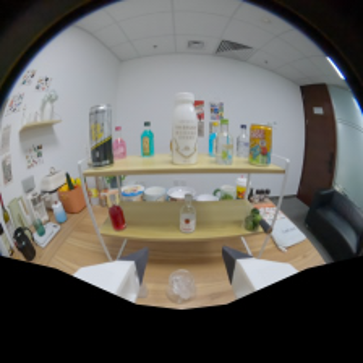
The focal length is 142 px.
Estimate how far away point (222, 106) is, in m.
1.835
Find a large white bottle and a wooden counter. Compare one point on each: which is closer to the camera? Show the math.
Large white bottle: pixel (185, 128), depth ≈ 25.6 cm
Wooden counter: pixel (84, 243), depth ≈ 45.3 cm
Depths: 25.6 < 45.3
Closer to the camera: large white bottle
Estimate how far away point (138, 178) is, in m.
2.215
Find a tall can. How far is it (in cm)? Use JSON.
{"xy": [101, 135], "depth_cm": 25.4}
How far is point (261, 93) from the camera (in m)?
1.721
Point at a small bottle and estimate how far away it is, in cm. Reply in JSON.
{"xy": [188, 214], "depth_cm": 31.9}
